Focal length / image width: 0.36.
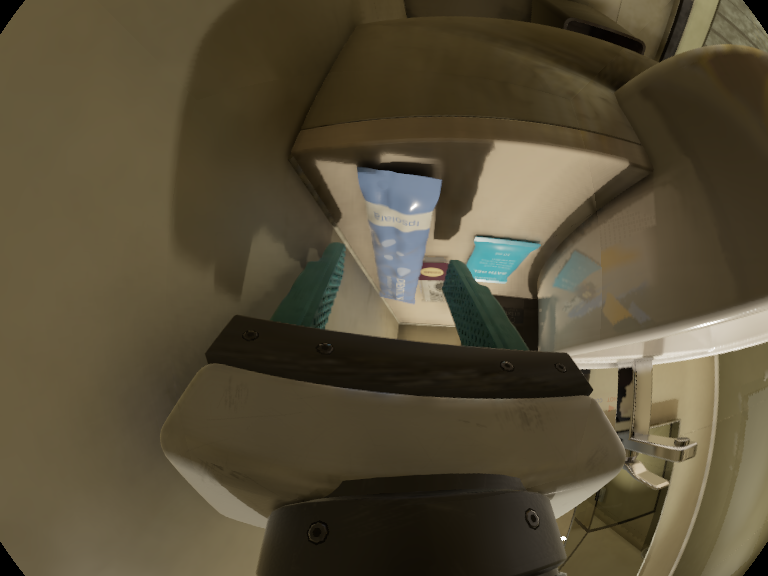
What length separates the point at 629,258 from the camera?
0.106m

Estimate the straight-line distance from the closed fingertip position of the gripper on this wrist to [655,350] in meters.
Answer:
0.396

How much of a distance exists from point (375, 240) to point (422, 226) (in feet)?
0.145

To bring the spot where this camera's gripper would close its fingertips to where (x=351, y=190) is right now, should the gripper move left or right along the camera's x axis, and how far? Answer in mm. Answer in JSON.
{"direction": "left", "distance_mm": 27}

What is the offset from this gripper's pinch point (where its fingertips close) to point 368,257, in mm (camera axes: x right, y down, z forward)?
(-22, -14, 63)

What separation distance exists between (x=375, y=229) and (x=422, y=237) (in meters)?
0.031

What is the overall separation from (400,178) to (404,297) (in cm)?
19.4

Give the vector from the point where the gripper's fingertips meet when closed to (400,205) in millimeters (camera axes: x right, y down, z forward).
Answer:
(1, -31, -38)

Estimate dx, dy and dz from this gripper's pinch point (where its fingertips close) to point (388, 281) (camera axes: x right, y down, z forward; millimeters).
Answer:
(-3, 7, 89)

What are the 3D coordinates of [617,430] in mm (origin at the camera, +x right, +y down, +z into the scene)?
(359, 219, 278)

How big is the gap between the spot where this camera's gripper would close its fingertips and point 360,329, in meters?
0.112

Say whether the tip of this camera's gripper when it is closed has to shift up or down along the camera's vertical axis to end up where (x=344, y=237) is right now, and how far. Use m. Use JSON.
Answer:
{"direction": "up", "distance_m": 0.026}

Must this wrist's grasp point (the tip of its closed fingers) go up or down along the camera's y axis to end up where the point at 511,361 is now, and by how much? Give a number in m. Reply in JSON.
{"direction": "down", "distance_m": 0.035}

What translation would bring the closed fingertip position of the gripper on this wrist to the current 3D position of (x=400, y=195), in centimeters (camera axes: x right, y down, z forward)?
(0.1, -3.6, -4.3)

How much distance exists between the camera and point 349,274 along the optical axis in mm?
238

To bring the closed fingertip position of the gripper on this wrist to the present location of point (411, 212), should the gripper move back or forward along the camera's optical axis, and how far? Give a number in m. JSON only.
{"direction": "back", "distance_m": 0.036}

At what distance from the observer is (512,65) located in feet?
0.417

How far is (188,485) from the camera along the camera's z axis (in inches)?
2.53

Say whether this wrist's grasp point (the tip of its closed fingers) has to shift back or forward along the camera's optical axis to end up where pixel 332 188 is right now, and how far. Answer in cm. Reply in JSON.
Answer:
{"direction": "back", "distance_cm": 3.0}

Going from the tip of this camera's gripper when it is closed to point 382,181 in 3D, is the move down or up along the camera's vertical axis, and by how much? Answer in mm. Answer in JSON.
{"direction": "up", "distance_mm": 42}
